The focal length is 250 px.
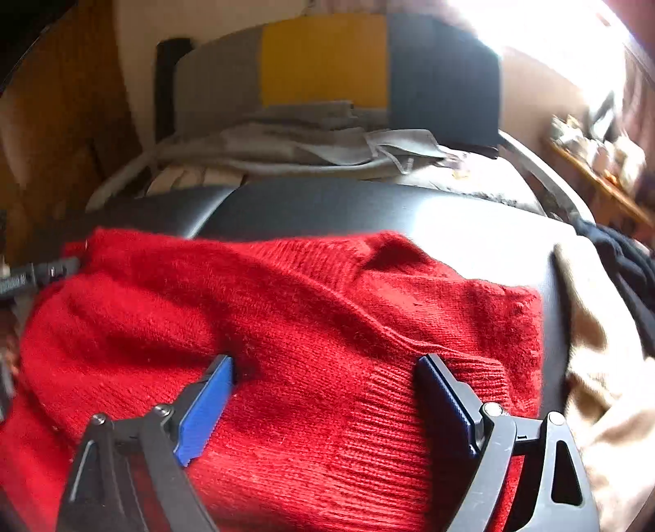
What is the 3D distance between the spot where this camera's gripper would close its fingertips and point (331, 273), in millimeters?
44

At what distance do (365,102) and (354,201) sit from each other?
0.565 m

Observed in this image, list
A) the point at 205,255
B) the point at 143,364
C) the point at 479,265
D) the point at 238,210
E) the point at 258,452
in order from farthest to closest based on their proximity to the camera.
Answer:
the point at 238,210
the point at 479,265
the point at 205,255
the point at 143,364
the point at 258,452

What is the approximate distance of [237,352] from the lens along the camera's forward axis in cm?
11.1

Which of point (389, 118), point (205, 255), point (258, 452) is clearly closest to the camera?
point (258, 452)

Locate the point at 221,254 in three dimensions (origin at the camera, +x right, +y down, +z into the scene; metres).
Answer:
(-0.061, -0.018, 0.139)

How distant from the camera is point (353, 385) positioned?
10.1cm

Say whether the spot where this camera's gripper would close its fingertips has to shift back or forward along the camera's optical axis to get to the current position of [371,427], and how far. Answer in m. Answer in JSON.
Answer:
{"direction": "back", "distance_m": 0.039}

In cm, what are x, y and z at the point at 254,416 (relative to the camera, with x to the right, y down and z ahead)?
(-3.2, 5.7, 9.7)

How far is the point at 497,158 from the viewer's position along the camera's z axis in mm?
515

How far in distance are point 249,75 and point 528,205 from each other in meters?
0.864

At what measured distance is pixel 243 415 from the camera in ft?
0.321

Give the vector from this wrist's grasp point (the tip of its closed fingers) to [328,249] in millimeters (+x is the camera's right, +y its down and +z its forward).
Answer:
(0, -58, 19)

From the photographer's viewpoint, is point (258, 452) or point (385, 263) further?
point (385, 263)

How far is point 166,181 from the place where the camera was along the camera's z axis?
55.0 centimetres

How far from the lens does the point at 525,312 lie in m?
0.117

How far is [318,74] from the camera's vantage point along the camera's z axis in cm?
54.5

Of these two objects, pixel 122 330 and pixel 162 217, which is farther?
pixel 162 217

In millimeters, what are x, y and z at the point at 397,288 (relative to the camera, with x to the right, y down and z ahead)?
(41, 1, 141)

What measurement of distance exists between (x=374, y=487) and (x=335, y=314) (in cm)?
7.9

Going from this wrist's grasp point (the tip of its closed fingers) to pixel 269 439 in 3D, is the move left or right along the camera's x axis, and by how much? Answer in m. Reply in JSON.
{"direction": "left", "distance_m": 0.025}

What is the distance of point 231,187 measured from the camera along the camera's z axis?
29.2cm

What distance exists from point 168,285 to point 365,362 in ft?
0.395

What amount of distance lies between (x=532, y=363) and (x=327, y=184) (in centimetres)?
25.7

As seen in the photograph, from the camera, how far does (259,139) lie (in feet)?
1.774

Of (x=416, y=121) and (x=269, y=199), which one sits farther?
(x=416, y=121)

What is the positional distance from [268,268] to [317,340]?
0.046 m
